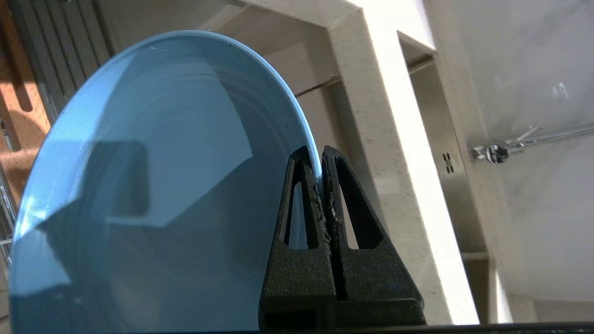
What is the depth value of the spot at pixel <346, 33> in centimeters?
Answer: 26.9
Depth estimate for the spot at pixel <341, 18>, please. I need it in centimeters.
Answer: 26.5
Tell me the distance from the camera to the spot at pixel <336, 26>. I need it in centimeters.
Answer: 27.0
